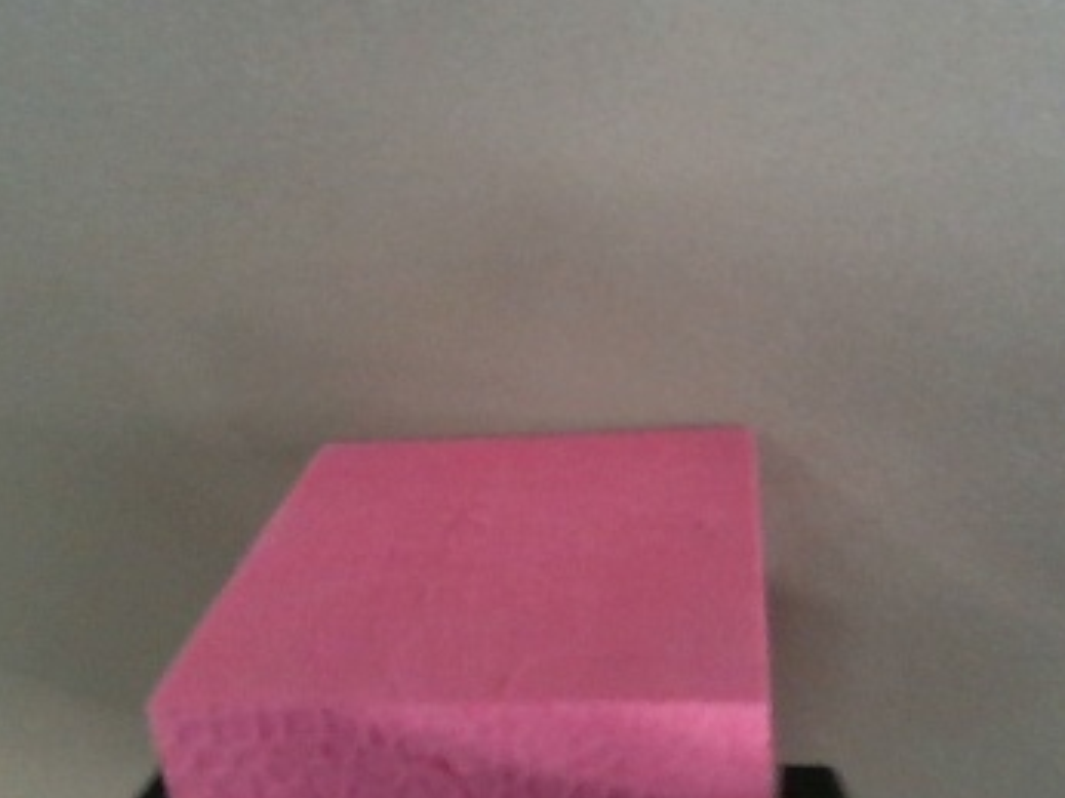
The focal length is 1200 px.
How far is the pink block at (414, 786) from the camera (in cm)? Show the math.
Actual size: about 5.6 cm
Edge pixels: (171, 797), (770, 771)
Size in pixels = sqrt((770 - 171)^2 + (797 - 771)^2) = 600 px
Depth = focal length * actual size / size in pixels = 1200 * 5.6 / 600 = 11.2 cm
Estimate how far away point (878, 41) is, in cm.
13.6
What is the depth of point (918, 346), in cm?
14.9
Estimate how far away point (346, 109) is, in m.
0.146
